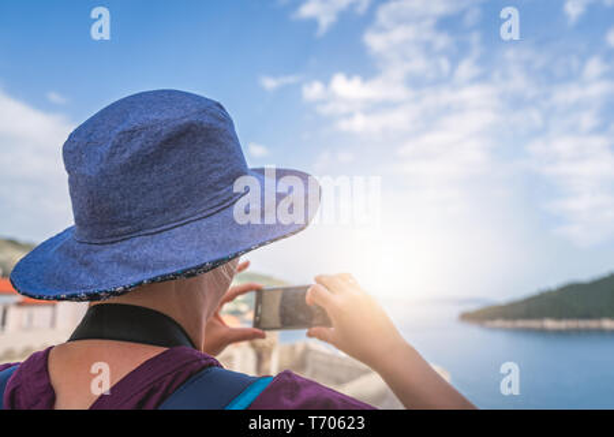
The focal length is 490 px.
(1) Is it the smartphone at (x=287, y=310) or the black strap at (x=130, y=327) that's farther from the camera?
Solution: smartphone
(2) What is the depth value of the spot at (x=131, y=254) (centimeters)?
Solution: 52.2
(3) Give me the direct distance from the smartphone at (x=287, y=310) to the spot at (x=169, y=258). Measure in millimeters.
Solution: 338
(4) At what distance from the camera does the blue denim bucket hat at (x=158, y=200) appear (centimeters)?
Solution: 53.2
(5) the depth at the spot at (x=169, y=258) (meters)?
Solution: 0.513
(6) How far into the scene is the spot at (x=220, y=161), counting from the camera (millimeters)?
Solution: 569
